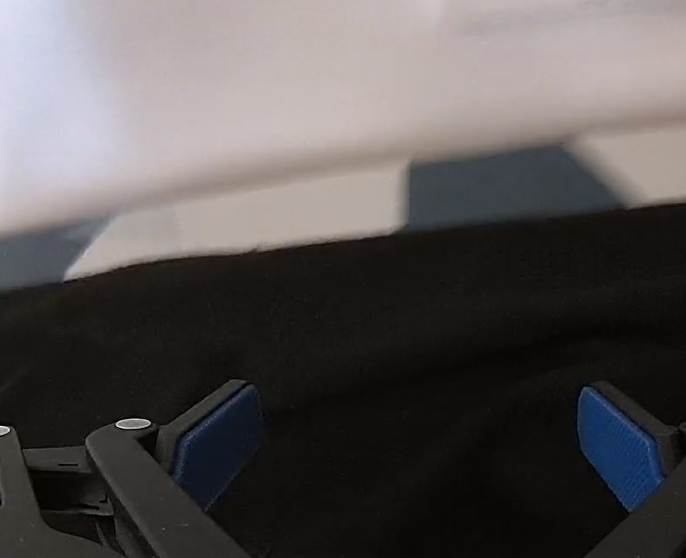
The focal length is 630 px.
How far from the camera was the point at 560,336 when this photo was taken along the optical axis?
196mm

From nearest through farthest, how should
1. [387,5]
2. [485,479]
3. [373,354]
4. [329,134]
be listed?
[485,479] → [373,354] → [387,5] → [329,134]

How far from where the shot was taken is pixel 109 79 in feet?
0.899

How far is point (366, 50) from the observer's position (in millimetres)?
258

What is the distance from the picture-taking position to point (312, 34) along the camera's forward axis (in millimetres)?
256

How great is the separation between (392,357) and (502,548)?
70mm

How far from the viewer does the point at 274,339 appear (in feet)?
0.722

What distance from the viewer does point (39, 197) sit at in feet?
1.047

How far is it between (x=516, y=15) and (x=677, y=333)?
0.142 metres

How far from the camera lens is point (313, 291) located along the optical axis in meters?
0.233

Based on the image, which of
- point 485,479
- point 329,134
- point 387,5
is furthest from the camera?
point 329,134

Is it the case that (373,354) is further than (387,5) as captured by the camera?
No

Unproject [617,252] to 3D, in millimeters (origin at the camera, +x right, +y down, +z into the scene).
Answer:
(97, -9, 215)

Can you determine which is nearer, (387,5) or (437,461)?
(437,461)

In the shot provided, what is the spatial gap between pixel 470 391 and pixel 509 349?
0.019 meters

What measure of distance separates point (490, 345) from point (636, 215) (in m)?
0.083

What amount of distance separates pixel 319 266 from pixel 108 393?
3.60 inches

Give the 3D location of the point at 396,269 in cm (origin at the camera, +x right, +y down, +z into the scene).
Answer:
(1.9, -0.3, 23.3)

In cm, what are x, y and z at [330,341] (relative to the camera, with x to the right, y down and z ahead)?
(-0.4, 2.1, 21.4)

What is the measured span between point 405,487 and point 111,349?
12.2 cm

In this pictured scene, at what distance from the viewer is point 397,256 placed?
23.8 cm

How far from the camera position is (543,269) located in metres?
0.217

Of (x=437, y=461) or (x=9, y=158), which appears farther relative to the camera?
(x=9, y=158)
